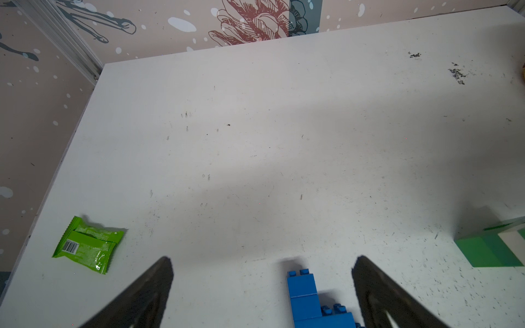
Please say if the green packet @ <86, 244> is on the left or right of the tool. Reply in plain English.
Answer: Horizontally, the green packet @ <86, 244> is offset from the gripper to the left.
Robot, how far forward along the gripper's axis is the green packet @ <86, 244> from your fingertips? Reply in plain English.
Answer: Along where the gripper points, the separation between its tips and the green packet @ <86, 244> is 0.122 metres.
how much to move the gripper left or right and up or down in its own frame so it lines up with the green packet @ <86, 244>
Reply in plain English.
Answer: The in-plane displacement from the gripper axis to the green packet @ <86, 244> amounts to 0.249 metres left and 0.131 metres down.
